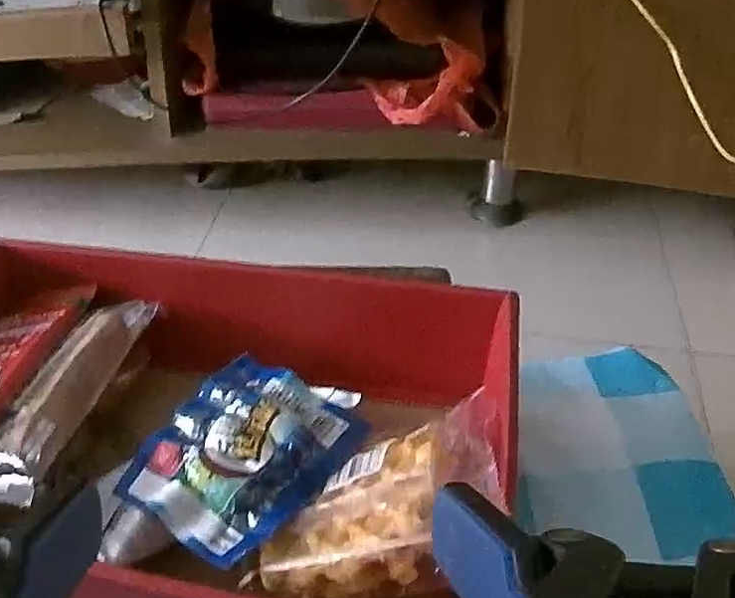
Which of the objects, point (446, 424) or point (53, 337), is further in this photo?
point (53, 337)

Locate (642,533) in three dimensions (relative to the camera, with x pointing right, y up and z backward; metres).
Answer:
(0.125, -0.102, -0.306)

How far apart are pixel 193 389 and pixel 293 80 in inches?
21.48

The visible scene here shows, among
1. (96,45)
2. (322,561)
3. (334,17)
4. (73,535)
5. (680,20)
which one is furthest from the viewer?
(334,17)

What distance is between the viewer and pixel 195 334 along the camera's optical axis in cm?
37.3

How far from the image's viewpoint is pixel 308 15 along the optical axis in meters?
0.82

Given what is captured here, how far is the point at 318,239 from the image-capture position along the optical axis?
0.91m

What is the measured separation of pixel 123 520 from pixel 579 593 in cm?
22.8

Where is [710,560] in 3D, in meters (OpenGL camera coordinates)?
(0.045, -0.032, -0.083)

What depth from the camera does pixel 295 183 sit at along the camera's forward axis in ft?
3.28

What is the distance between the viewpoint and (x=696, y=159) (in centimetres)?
74.5

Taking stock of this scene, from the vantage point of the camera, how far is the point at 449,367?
14.31 inches

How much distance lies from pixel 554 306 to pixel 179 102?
49.2cm

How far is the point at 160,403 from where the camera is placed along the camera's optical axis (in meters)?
0.36

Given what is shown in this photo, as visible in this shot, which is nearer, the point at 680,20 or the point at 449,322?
the point at 449,322

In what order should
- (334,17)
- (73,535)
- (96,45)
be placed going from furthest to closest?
(334,17), (96,45), (73,535)

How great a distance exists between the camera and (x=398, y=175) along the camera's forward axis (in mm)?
1019

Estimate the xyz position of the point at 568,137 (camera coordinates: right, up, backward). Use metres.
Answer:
(0.217, 0.171, -0.764)

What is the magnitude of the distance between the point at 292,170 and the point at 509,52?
0.36 m

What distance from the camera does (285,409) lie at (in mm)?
299

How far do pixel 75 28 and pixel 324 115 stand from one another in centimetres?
29.5

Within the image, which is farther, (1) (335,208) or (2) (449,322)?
(1) (335,208)

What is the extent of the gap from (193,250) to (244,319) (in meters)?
0.54
